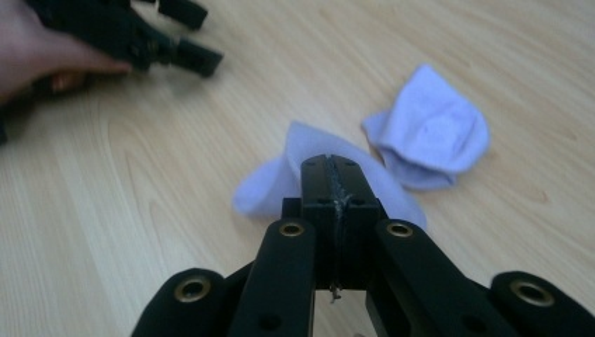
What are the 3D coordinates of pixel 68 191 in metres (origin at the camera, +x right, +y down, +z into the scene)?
(-0.165, 0.017, 0.218)

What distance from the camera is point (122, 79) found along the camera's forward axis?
271mm

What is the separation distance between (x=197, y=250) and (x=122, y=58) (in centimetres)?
14.0

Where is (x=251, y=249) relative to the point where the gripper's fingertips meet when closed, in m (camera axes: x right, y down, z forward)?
(-0.038, 0.046, 0.084)

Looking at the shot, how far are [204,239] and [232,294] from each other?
148 millimetres

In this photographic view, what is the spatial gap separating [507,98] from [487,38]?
75mm

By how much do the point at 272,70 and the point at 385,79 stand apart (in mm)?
99

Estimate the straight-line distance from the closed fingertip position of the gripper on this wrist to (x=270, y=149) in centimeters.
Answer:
12.5

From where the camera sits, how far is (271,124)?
244 mm

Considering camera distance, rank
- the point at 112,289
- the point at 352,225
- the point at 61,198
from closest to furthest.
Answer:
the point at 352,225 < the point at 112,289 < the point at 61,198

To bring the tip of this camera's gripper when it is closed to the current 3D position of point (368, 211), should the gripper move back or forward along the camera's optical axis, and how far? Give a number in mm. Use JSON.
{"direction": "back", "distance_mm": 35}

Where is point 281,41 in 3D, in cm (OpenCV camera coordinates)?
(-1.5, -12.1, 29.0)

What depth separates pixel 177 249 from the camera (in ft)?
0.647

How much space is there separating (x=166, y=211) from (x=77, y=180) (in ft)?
0.246

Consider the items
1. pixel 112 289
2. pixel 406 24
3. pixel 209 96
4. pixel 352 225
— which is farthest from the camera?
pixel 406 24

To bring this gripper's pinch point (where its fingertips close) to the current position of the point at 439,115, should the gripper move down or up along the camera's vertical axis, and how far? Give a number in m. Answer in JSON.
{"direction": "up", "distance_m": 0.044}

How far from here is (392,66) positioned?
0.272 metres

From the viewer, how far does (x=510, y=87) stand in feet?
0.844

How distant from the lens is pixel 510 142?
23.1cm

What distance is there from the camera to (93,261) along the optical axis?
0.194m

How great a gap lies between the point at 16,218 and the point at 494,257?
0.320 metres

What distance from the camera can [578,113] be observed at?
243mm

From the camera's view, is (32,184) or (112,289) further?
(32,184)

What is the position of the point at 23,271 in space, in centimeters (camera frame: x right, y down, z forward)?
(-17.3, 6.6, 19.2)

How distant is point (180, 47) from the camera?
0.230 meters

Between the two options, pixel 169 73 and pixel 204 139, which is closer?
pixel 204 139

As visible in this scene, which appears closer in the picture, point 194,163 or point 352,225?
point 352,225
